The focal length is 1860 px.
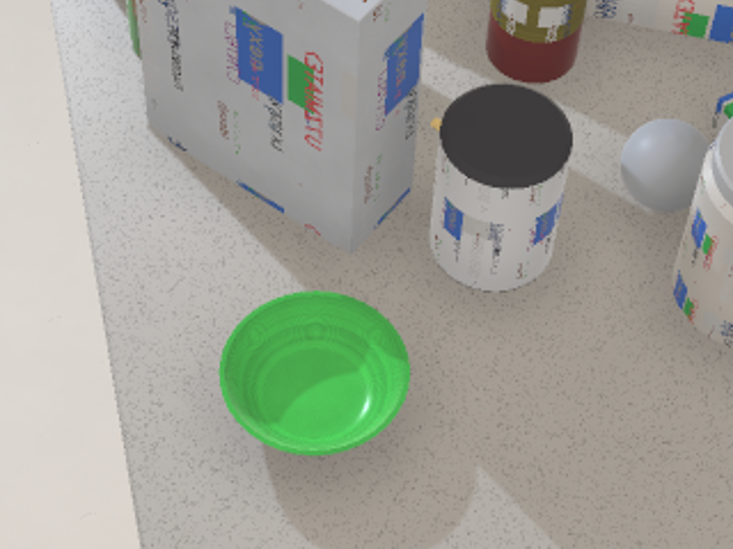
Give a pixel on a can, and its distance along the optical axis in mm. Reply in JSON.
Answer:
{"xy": [498, 186], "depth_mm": 1004}

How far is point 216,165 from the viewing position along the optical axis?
3.710 feet

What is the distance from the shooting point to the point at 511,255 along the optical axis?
105.8 centimetres

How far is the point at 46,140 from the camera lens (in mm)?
2008

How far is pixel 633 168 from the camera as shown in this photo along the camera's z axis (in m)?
1.10

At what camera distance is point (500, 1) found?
44.91 inches

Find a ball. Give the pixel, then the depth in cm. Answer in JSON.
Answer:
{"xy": [663, 163], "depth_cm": 108.6}

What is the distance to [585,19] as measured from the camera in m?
1.22

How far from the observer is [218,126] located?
109.6cm

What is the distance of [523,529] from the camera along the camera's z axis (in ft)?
3.31
